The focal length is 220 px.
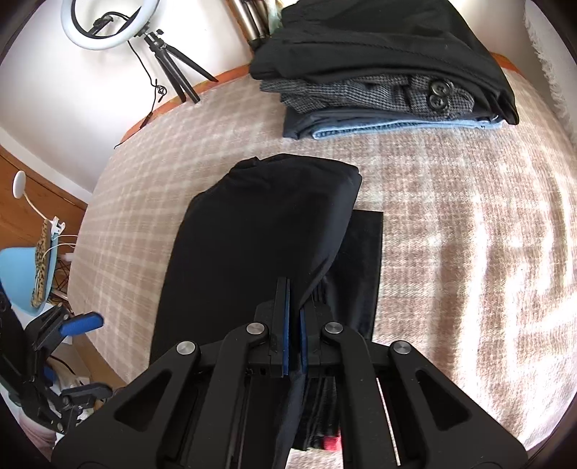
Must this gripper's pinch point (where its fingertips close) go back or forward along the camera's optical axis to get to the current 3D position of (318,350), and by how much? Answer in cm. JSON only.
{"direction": "back", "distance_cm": 6.0}

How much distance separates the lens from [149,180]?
12.91 inches

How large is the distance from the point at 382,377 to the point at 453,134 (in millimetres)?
217

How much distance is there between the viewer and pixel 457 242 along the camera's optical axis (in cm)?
12.9

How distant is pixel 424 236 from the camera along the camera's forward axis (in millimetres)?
142

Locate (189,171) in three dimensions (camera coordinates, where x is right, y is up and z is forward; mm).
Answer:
(-139, 80, 282)

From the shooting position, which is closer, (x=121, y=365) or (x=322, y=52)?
(x=322, y=52)

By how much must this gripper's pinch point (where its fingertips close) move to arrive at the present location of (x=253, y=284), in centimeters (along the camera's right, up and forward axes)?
(-2.6, -0.2, 1.9)

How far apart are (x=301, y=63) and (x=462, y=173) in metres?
0.161

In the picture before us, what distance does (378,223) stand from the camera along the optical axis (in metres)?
0.161

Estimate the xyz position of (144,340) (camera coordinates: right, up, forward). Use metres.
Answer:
(-0.178, -0.138, 0.204)

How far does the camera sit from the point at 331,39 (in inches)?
4.54

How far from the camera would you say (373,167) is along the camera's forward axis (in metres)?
0.180

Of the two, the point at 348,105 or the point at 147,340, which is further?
the point at 147,340

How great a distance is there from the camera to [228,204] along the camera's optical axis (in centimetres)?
18.1

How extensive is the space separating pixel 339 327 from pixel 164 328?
0.566 feet

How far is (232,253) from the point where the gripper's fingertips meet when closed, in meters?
0.058

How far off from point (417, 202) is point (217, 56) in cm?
49.5

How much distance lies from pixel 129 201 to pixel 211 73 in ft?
1.140

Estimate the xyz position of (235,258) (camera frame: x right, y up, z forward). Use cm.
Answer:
(-4.0, -2.2, 16.1)

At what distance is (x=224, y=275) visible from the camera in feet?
0.524

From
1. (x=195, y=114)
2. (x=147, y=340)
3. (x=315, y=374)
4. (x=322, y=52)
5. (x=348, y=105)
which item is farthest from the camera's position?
(x=195, y=114)

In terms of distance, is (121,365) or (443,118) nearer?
(443,118)

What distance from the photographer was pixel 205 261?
0.560 ft

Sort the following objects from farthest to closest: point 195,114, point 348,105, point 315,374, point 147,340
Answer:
point 195,114 > point 147,340 > point 348,105 > point 315,374

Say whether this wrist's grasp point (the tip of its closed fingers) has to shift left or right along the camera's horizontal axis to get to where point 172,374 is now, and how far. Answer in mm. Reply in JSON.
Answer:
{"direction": "left", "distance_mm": 38}

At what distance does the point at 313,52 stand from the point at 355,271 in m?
0.165
